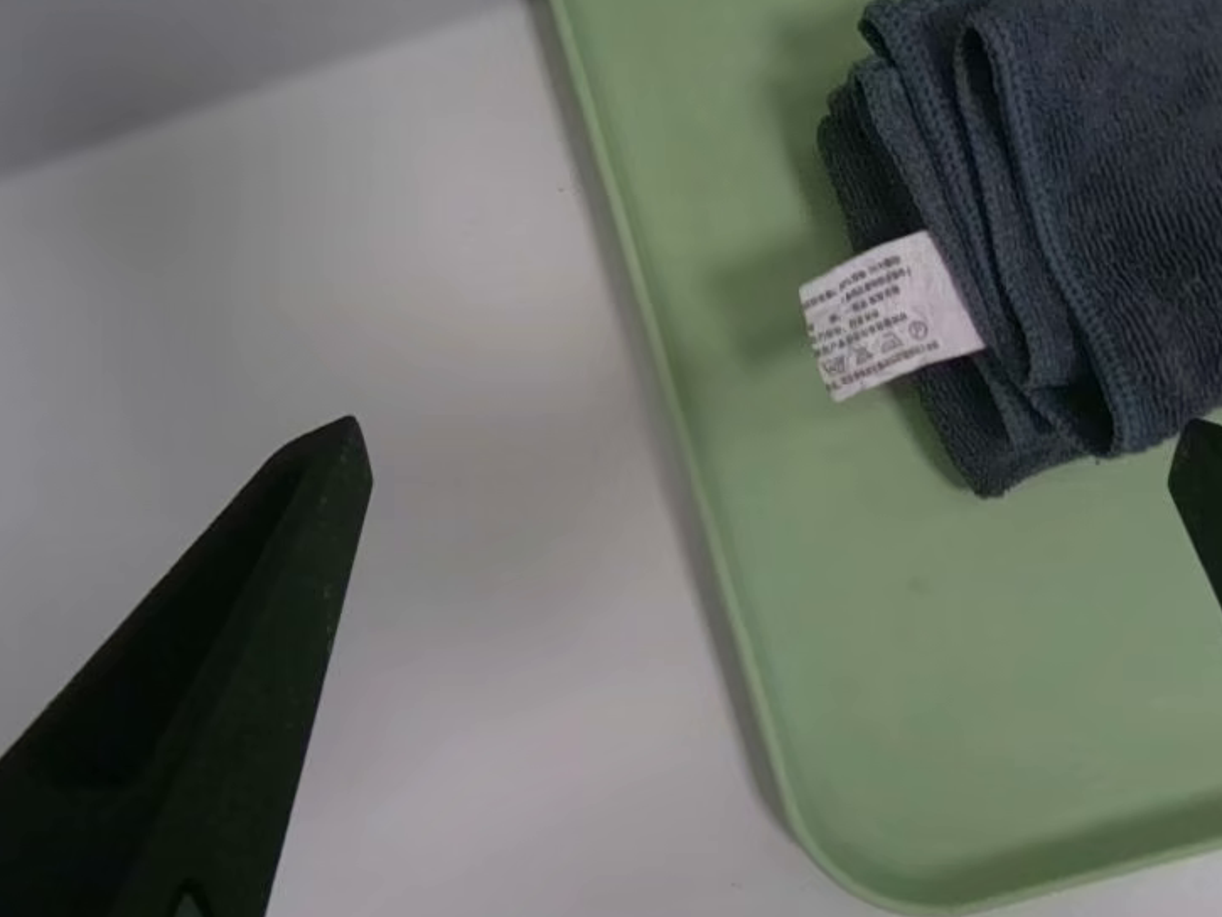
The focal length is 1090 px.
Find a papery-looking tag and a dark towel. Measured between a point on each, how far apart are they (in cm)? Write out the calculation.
Papery-looking tag: pixel (889, 316), depth ≈ 21.3 cm
Dark towel: pixel (1130, 193), depth ≈ 20.4 cm
Difference across the image ≈ 4.9 cm
Depth difference = 21.3 - 20.4 = 0.9 cm
Distance = sqrt(difference across the image^2 + depth difference^2) = sqrt(4.9^2 + 0.9^2) = 5.0 cm
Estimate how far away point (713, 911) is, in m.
0.25
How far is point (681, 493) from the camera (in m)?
0.25
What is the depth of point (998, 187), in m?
0.20
